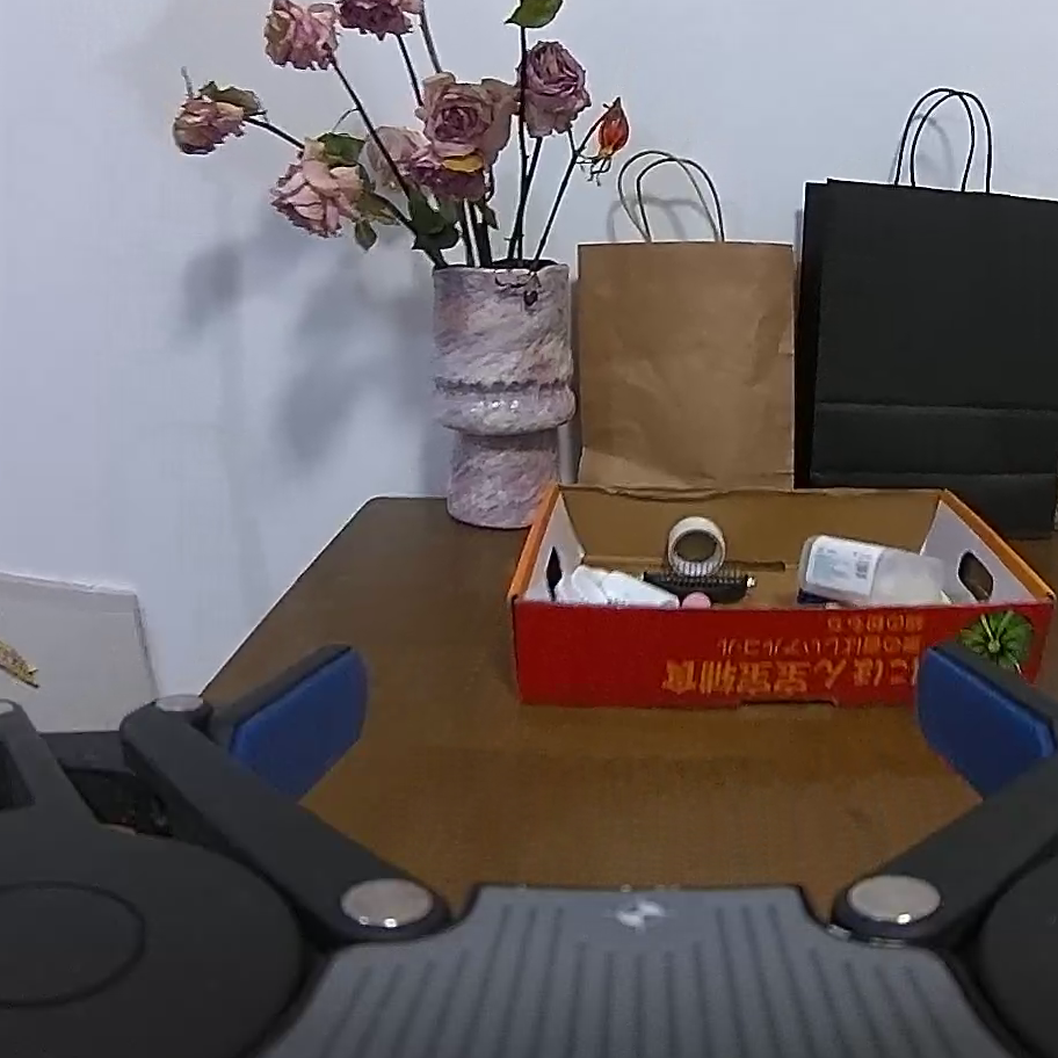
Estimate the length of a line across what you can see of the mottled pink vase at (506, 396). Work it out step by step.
True span ≈ 12.3 cm
Opposite edges: (436, 398), (572, 395)
Apparent span = sqrt((572 - 436)^2 + (398 - 395)^2) = 136 px
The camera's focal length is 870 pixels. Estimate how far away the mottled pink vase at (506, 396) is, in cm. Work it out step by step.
Distance from the camera = focal length * true span / apparent span = 870 * 12.3 / 136 = 78.7 cm
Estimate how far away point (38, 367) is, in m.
0.869
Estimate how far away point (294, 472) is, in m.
0.900
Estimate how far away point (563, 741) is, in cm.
46.2
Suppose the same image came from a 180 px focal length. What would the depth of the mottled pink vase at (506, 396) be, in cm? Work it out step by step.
Distance from the camera = focal length * true span / apparent span = 180 * 12.3 / 136 = 16.3 cm
